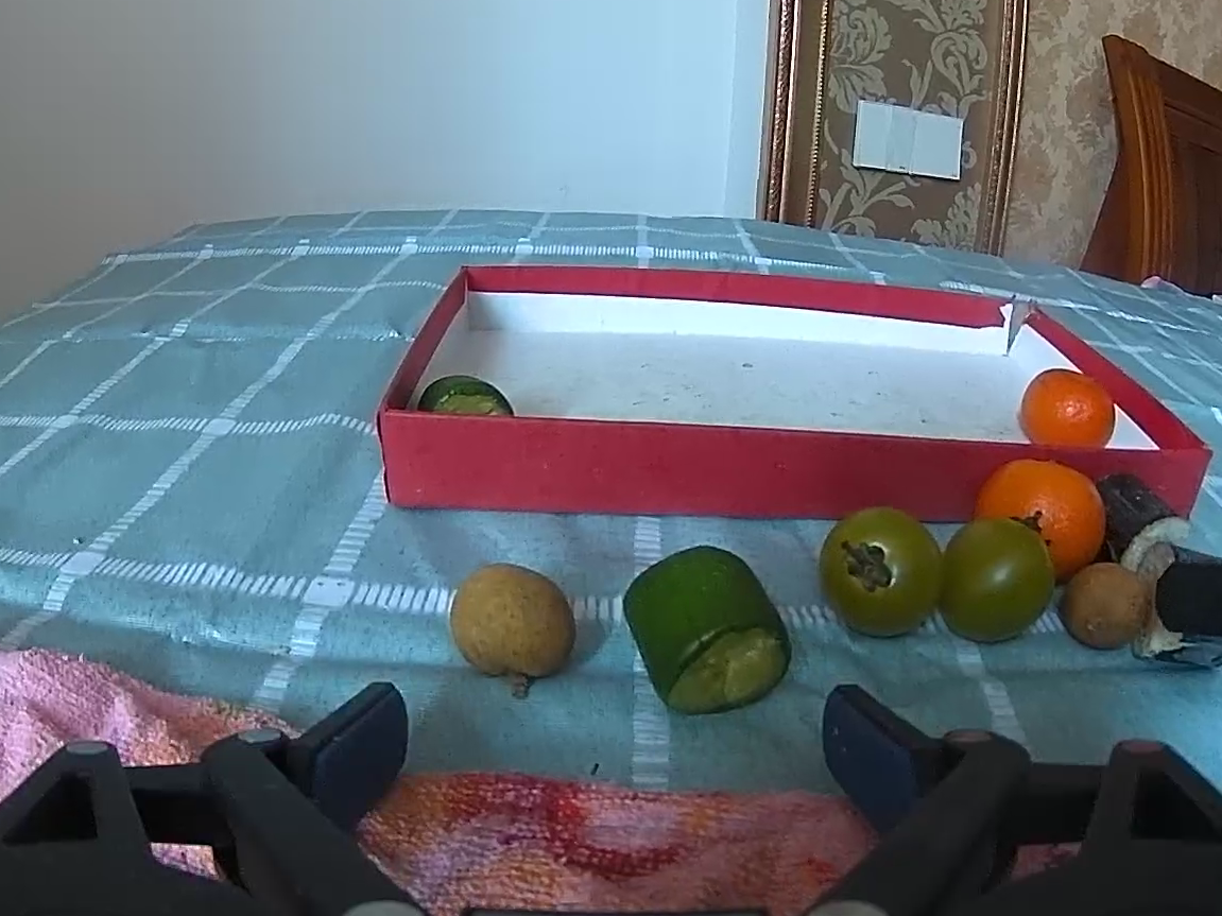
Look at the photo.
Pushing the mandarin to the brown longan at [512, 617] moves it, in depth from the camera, closer
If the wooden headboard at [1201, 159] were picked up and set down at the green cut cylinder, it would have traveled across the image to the left.
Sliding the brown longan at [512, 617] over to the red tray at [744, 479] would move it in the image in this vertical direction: up.
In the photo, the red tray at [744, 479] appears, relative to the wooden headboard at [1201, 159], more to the left.
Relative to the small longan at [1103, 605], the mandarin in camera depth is farther.
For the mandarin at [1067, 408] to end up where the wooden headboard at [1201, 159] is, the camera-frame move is 0.800 meters to the right, 0.541 meters up and 0.677 meters forward.
